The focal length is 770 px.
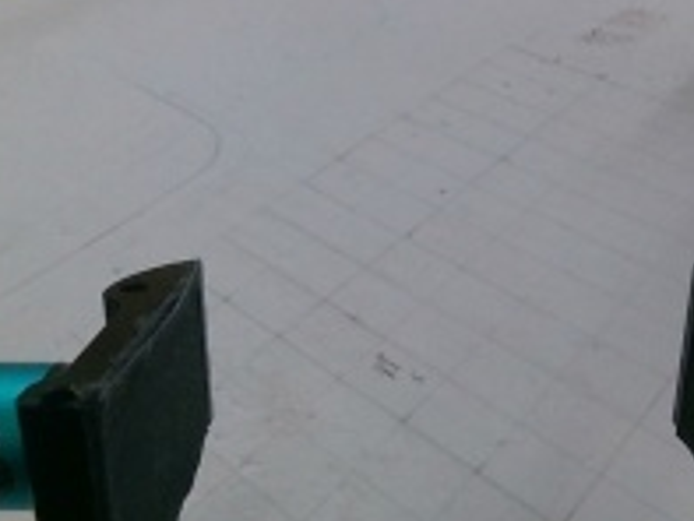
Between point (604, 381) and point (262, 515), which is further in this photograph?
point (604, 381)

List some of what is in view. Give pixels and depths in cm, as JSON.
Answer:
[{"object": "mat", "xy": [382, 174], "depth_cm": 28.6}]

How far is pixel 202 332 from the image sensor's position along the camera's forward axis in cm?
10.7

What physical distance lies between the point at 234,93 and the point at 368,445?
19.0cm

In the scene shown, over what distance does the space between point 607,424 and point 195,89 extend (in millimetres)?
225

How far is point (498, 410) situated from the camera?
0.670ft

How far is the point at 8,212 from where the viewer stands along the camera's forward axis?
0.904 ft

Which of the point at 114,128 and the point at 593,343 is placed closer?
the point at 593,343

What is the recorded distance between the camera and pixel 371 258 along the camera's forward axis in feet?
0.82

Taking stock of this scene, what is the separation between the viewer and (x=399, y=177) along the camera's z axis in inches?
11.18

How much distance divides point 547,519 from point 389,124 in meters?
0.18

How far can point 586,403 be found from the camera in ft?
0.67

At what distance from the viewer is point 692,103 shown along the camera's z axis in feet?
1.04

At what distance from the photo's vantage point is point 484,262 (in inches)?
9.80

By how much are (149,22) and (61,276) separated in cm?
18.5

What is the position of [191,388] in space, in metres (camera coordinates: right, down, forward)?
(-0.020, 0.017, 0.098)

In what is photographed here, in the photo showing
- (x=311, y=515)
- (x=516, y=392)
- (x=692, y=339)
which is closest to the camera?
(x=692, y=339)

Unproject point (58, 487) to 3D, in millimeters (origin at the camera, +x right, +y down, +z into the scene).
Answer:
(-27, 21, 72)
